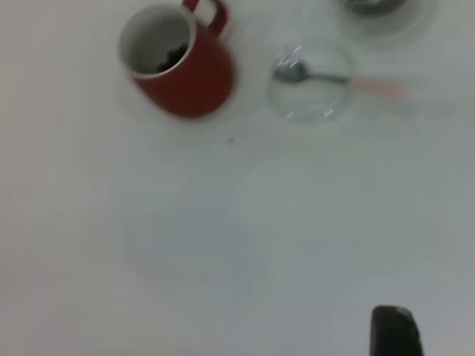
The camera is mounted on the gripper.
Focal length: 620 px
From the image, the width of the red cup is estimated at 4 inches.
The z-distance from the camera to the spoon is 23 inches.
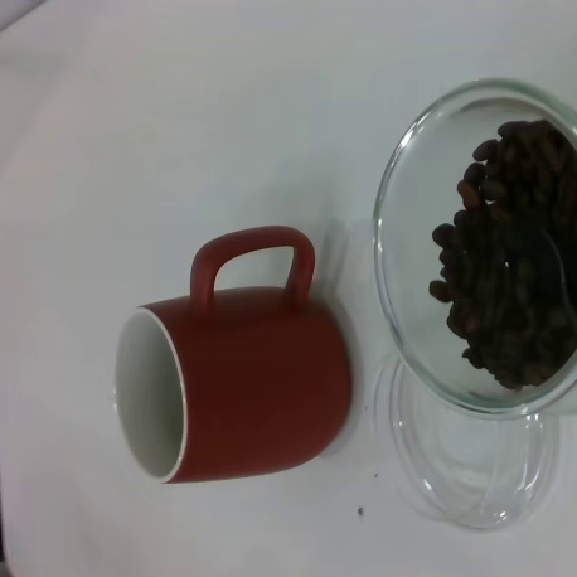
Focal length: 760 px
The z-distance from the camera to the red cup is 13 inches.
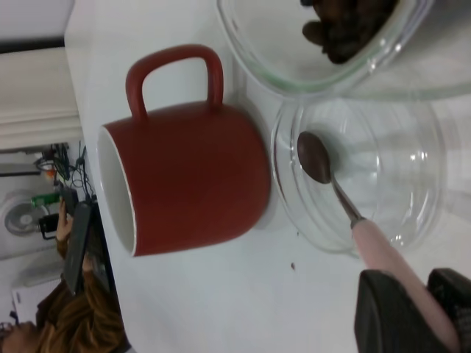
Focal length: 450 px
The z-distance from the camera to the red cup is 10 inches.
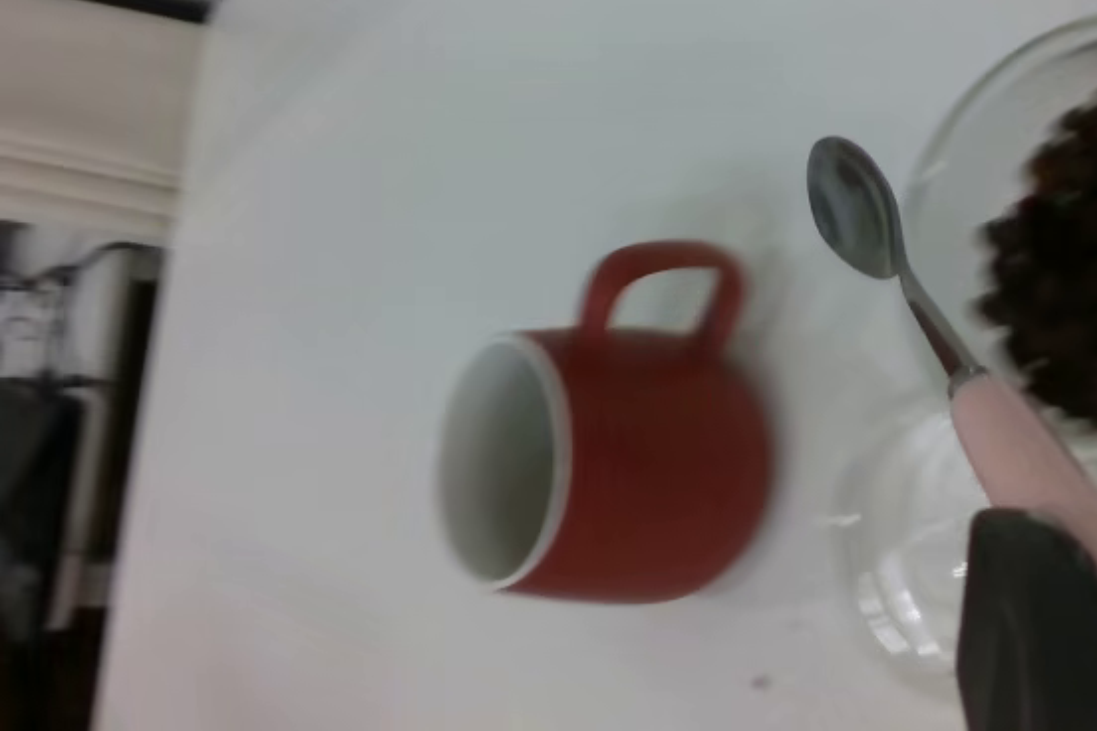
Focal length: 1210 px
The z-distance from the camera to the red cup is 14 inches.
